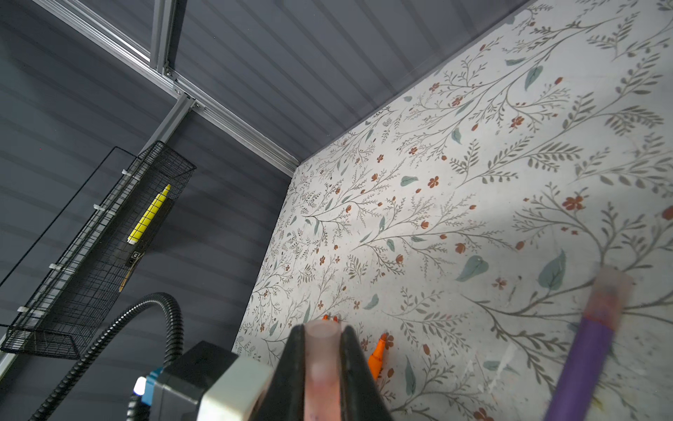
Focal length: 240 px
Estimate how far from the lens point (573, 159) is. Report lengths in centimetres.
21.3 centimetres, roughly.
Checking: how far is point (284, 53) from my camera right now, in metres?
0.534 metres or so.
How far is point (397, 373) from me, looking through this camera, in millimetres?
Somewhere near 249 millimetres.
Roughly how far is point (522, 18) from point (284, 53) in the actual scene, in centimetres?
My estimate is 42.8 centimetres.
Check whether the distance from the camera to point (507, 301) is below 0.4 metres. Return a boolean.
true
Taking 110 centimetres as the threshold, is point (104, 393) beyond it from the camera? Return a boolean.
false
